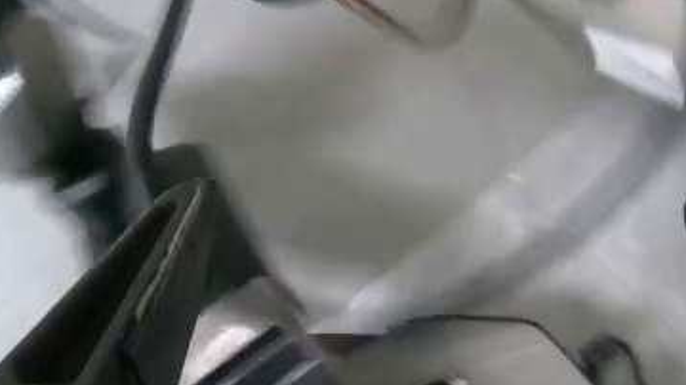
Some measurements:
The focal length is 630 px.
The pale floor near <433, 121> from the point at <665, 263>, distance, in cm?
Roughly 36.4 centimetres
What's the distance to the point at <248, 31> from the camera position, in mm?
Roughly 683 millimetres
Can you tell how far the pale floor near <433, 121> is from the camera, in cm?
Roughly 85.6 centimetres
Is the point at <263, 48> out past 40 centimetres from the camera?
Yes
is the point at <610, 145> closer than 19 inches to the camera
No
